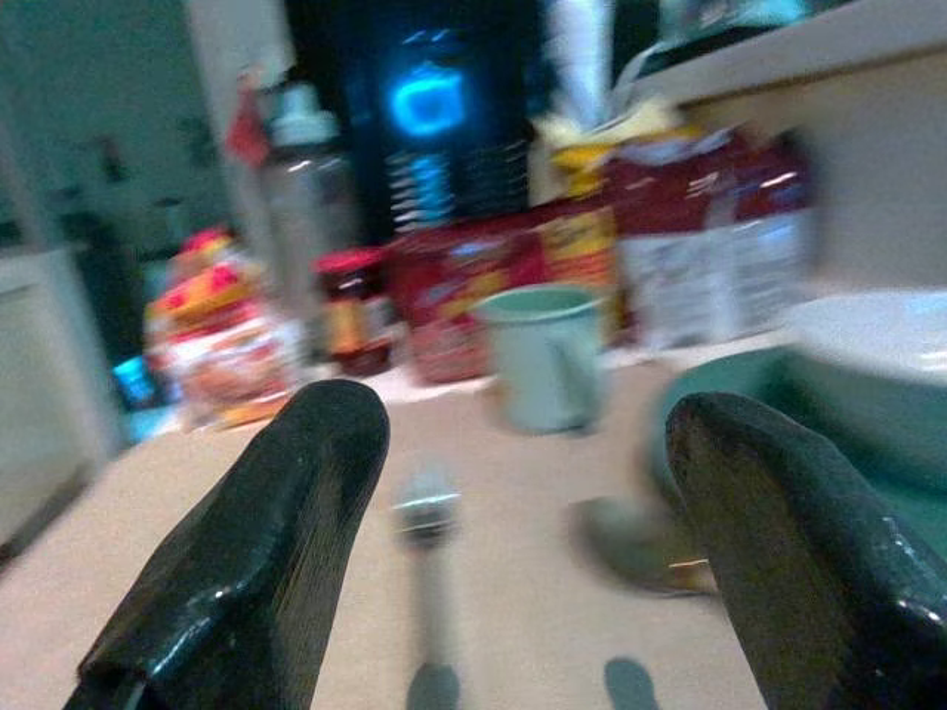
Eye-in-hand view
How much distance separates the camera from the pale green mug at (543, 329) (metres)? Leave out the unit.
0.357

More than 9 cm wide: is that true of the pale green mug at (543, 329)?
Nope.

